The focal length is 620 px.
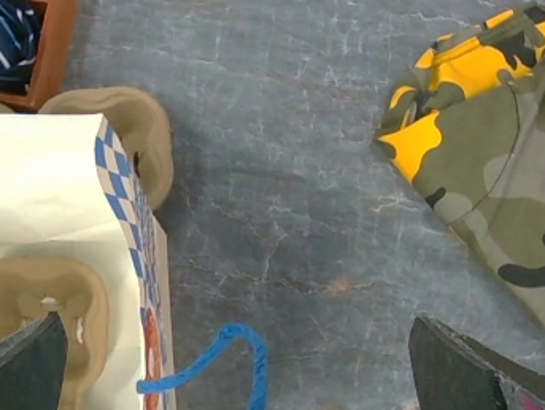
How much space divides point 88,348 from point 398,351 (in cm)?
24.4

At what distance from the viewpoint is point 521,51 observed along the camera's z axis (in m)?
0.55

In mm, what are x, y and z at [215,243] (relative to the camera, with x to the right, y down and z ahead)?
(-48, 33, 512)

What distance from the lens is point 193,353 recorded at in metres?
0.49

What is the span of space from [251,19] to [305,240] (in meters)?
0.20

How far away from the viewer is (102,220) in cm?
40.8

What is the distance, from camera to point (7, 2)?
1.573 feet

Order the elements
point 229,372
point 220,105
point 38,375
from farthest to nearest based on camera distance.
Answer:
point 220,105, point 229,372, point 38,375

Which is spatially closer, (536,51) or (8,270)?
(8,270)

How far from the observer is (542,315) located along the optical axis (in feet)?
1.61

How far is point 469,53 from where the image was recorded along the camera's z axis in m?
0.55

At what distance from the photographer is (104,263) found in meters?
0.46

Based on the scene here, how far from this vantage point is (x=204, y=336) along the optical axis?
495 millimetres

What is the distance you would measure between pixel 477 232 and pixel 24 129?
367 millimetres

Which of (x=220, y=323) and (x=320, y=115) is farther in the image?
(x=320, y=115)

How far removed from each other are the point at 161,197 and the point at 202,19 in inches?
7.14

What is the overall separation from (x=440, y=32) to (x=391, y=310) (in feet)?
0.82

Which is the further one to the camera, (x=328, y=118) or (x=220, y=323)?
(x=328, y=118)

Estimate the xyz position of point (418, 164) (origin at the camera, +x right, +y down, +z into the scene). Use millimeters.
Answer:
(118, -32, 511)

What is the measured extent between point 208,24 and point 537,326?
377 millimetres

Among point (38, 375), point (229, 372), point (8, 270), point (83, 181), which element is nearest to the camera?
point (38, 375)

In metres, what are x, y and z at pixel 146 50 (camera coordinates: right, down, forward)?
(-0.110, -0.134, 0.546)

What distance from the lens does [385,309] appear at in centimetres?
50.9
